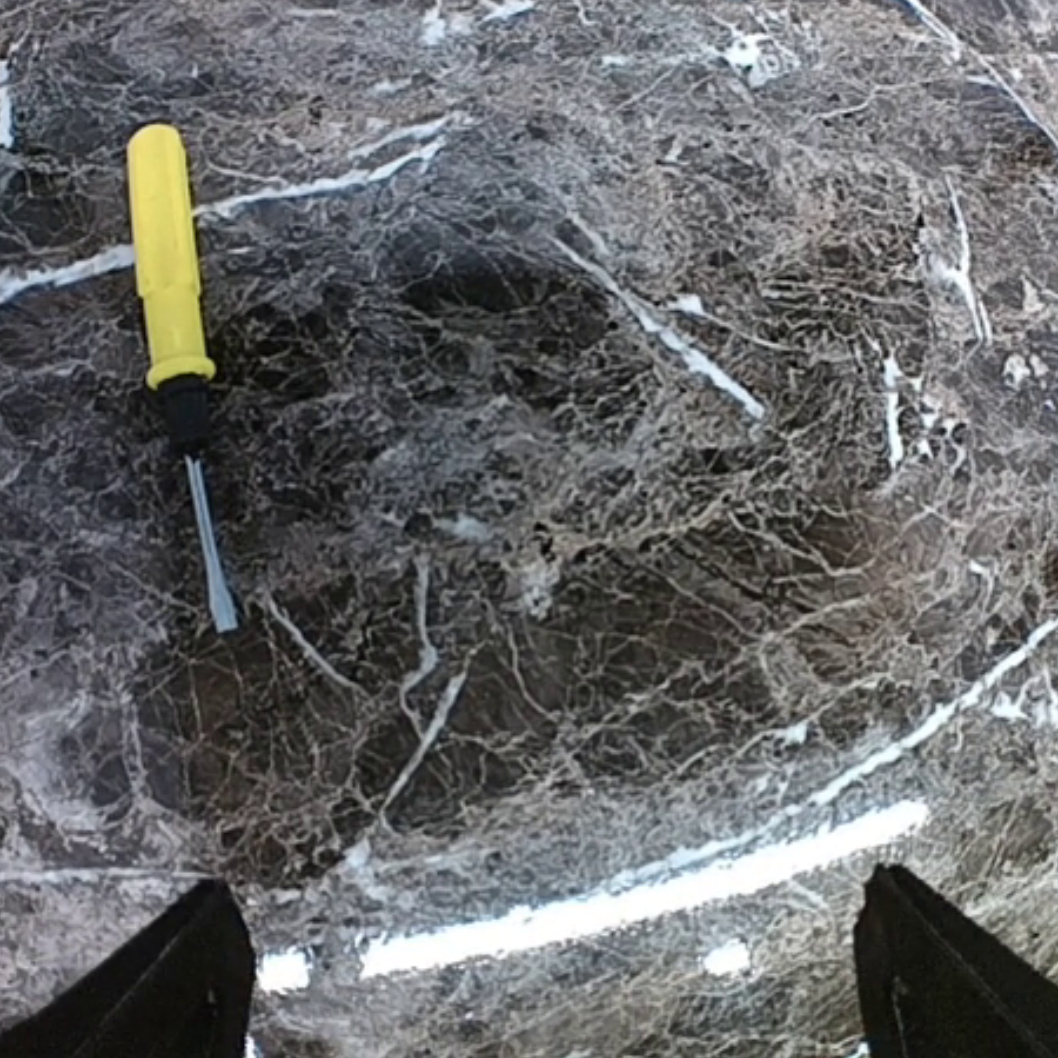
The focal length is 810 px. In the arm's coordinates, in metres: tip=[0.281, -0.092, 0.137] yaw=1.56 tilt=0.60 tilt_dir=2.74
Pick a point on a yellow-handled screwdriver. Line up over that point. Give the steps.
Yellow-handled screwdriver: at (165, 262)
Where the gripper would land: (438, 755)
Gap right in the image ≈ -0.077 m
Gap up in the image ≈ 0.133 m
Image right, in the arm's axes = (cos(yaw), sin(yaw)) = (cos(1.56), sin(1.56)) = (0.011, 1.000)
Image up, in the arm's axes = (-sin(yaw), cos(yaw)) = (-1.000, 0.011)
Move = gap right · image right + gap up · image up = -0.077 · (0.011, 1.000) + 0.133 · (-1.000, 0.011) = (-0.134, -0.076) m
Target = tip + move = (0.281, -0.092) + (-0.134, -0.076) = (0.147, -0.168) m
Distance to move = √((-0.134)² + (-0.076)²) = 0.154 m
Lined up before the move (within 0.02 m)? 0.154 ≥ 0.02, so no
